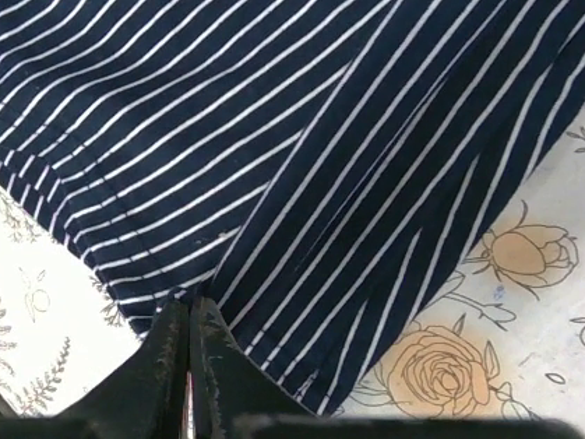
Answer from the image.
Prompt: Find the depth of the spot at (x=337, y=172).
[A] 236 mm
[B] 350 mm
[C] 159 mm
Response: [C] 159 mm

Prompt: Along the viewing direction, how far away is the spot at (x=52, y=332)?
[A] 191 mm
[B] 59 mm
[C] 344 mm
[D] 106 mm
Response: [A] 191 mm

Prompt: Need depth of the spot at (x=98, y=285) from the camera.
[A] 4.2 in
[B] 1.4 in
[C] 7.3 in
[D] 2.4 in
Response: [C] 7.3 in

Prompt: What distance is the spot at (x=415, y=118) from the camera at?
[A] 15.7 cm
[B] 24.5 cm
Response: [A] 15.7 cm

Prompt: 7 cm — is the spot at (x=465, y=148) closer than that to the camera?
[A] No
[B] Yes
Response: [A] No

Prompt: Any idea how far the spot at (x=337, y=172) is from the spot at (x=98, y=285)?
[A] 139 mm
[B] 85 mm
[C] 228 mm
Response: [B] 85 mm

